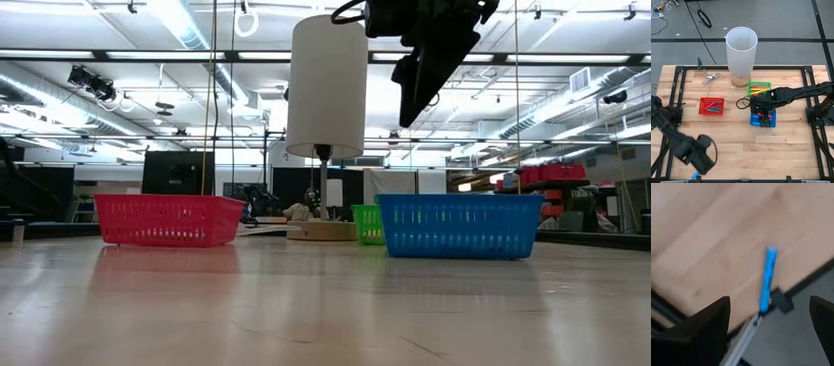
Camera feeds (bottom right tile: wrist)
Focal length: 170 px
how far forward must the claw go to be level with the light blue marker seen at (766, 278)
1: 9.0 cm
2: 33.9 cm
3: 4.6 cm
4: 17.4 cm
4: 17.4 cm
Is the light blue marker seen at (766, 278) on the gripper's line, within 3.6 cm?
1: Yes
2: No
2: No
